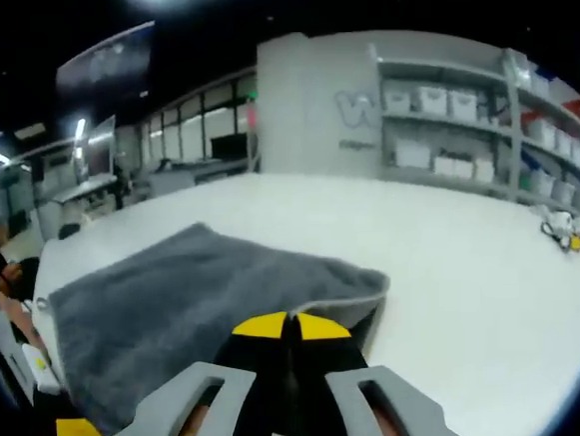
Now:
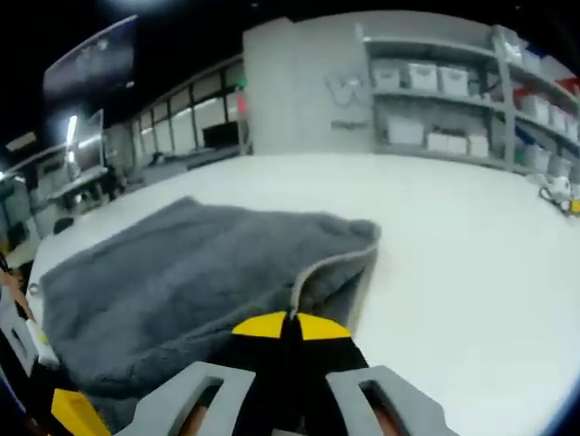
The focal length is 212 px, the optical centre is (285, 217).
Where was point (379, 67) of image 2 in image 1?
[391, 89]
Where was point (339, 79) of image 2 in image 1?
[350, 98]
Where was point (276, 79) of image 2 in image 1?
[287, 95]
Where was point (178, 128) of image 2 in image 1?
[187, 134]
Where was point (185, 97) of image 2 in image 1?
[196, 104]
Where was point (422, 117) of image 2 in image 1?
[430, 140]
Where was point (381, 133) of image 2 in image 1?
[389, 155]
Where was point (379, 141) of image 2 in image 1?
[386, 164]
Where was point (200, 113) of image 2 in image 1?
[209, 121]
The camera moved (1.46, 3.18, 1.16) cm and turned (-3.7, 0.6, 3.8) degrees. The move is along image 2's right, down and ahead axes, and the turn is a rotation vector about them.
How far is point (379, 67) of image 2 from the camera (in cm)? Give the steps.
Match in image 1: (391, 89)
Lens distortion: too large to triangulate
Estimated depth ≈ 186.5 cm
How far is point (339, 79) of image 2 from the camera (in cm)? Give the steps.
Match in image 1: (350, 98)
Lens distortion: too large to triangulate
Estimated depth ≈ 218.6 cm
